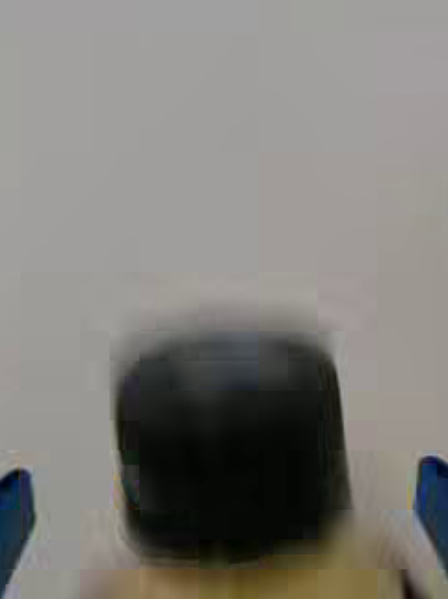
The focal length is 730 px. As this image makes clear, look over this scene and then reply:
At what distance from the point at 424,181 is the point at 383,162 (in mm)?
19

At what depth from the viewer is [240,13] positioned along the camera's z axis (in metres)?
0.301

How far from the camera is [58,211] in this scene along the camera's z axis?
13.62 inches

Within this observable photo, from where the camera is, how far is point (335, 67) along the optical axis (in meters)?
0.301

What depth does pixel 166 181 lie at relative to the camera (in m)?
0.331

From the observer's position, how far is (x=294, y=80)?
306mm

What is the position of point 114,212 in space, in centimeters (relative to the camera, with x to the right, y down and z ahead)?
(-5.1, -4.1, 34.1)

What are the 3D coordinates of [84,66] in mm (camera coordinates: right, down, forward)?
(-62, -104, 321)

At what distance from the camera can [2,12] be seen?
320 millimetres

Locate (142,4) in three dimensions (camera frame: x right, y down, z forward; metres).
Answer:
(-0.035, -0.126, 0.307)

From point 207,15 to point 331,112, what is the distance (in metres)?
0.067

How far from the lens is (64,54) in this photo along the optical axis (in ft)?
1.053

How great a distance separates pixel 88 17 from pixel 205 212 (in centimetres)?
10.0

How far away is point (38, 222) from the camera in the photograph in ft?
1.148

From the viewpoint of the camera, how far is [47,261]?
0.355 meters
